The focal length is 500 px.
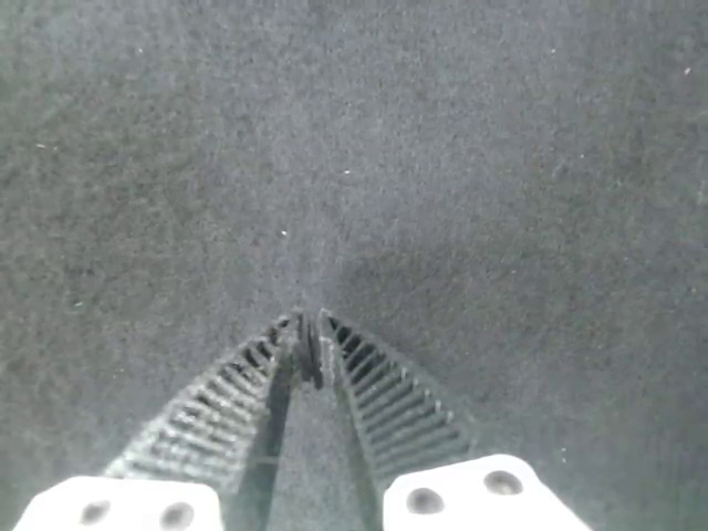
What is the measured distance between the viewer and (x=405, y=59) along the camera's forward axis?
0.14 meters

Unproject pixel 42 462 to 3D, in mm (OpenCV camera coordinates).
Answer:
(-91, 61, 150)

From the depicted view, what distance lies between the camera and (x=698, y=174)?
14.2 cm

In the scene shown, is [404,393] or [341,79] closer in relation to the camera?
[404,393]

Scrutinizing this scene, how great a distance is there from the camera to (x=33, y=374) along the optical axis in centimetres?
14.8

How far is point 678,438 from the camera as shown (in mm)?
149

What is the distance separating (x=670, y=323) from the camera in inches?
5.77

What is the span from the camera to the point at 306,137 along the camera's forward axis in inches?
5.61

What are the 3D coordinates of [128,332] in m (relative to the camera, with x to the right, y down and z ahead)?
(-0.064, 0.022, 0.147)

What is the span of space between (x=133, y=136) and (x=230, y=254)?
43 millimetres

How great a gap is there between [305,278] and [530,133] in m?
0.08

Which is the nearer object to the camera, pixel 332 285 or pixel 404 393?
pixel 404 393

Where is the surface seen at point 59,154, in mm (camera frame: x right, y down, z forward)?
(-82, -30, 144)

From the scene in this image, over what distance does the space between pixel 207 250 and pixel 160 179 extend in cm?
2.4

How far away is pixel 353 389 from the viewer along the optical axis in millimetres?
103

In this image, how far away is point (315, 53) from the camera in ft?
0.46

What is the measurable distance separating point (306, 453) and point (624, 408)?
9.4cm

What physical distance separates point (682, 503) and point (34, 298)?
0.663 feet

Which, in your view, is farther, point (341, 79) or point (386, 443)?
point (341, 79)

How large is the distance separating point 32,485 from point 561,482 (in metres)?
0.16

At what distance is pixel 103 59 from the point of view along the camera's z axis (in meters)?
0.14
